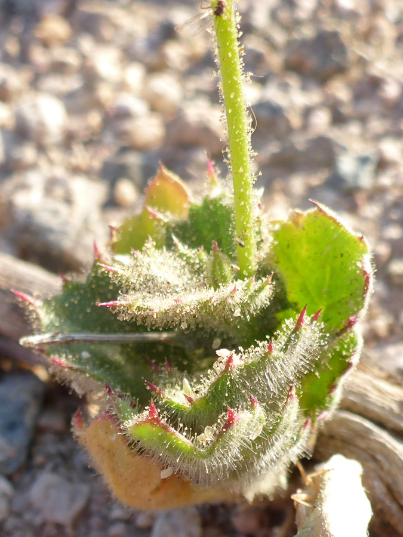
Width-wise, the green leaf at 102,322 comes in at 17mm.
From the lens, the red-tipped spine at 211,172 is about 98mm away.
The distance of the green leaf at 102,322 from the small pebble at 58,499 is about 33mm.
